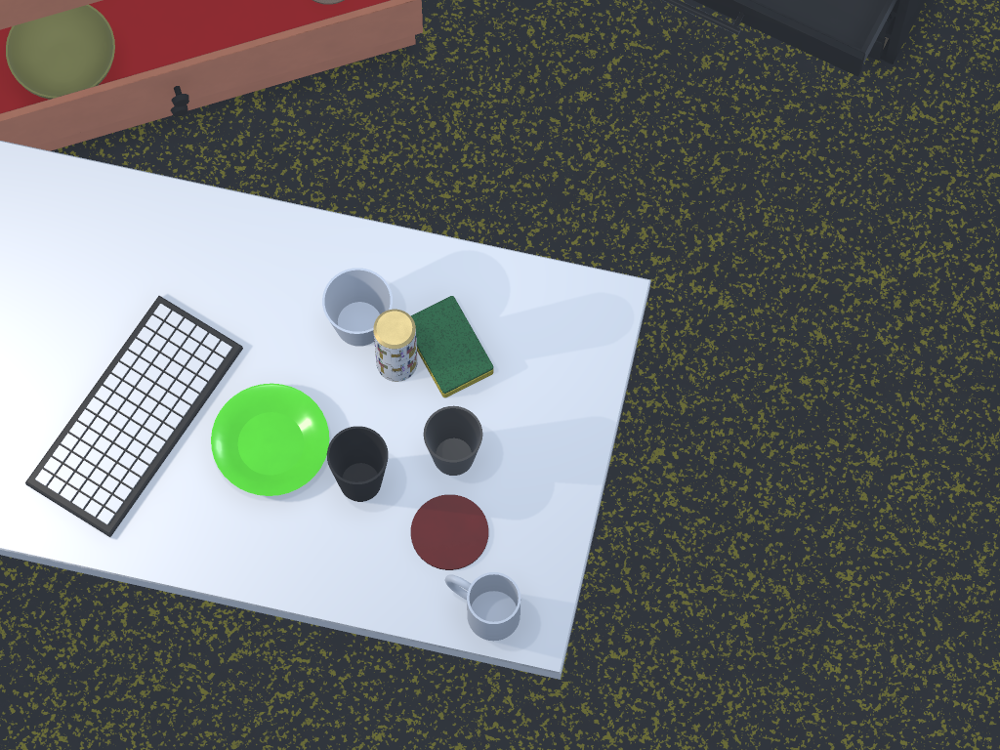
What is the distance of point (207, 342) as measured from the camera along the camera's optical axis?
458.5cm

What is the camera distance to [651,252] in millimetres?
5624

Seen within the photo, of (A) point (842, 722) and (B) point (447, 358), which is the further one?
(A) point (842, 722)

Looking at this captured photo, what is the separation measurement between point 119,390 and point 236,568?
11.00 inches

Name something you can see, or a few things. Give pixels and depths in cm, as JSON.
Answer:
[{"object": "cup", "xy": [453, 438], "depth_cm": 455.7}, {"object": "keyboard", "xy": [134, 416], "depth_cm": 455.2}]

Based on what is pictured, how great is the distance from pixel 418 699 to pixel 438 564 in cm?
91.9

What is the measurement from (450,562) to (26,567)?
45.53 inches

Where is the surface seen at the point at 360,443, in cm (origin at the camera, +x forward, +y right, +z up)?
(449.2, -17.5, -8.7)

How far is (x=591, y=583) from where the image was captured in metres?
5.446

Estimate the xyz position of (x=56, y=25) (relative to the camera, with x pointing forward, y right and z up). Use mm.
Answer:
(5555, -691, 543)

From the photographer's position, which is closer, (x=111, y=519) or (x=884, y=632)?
(x=111, y=519)

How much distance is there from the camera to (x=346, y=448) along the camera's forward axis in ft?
14.743

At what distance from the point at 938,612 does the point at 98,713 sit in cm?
128.3

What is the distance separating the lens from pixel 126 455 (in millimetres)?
4535

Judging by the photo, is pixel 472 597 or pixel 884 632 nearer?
pixel 472 597

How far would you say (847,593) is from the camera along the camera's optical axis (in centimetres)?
544.2

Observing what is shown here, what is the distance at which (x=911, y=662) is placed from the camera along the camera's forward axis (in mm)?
5407

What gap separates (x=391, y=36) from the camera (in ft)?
18.202
